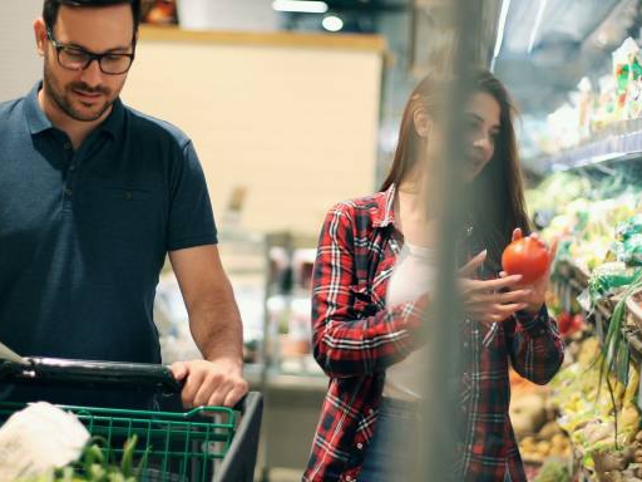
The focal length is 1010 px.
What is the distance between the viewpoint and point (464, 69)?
2.94 ft

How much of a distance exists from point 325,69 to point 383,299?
3.78 m

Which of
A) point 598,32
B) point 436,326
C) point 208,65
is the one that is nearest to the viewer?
point 436,326

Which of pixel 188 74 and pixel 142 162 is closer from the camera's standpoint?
pixel 142 162

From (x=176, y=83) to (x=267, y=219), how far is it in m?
0.93

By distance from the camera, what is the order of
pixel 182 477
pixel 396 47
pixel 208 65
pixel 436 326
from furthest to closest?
pixel 396 47 > pixel 208 65 > pixel 182 477 > pixel 436 326

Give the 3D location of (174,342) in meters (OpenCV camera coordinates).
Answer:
(-0.60, 0.41, 4.13)

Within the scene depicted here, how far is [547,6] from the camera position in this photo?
312cm

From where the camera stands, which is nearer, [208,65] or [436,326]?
[436,326]

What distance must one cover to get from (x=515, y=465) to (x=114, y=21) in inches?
43.3

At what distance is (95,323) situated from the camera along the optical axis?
1.89 metres

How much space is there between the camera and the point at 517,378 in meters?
3.60

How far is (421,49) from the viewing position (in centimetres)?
119

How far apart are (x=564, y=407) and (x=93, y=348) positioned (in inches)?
65.4

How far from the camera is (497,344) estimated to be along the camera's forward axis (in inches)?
74.0

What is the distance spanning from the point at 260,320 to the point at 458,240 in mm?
4167

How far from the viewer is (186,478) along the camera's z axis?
166 cm

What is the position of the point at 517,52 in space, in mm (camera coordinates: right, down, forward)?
(740, -711, 3797)

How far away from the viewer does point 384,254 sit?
1.93 meters

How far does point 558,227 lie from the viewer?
137 inches

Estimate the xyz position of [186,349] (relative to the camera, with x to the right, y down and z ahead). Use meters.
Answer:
(-0.54, 0.44, 4.05)

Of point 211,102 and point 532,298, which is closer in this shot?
point 532,298

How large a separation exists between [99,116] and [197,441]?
2.05 ft
